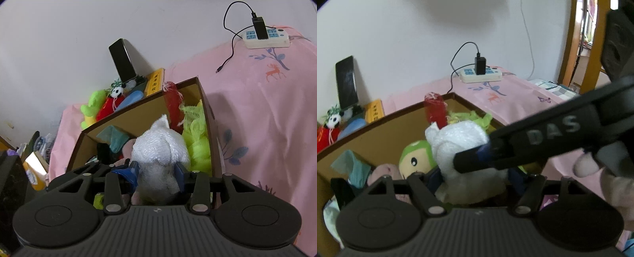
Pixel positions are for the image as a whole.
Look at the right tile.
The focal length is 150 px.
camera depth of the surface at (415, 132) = 24.6 cm
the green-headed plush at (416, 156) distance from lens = 17.1 cm
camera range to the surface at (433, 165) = 16.3 cm
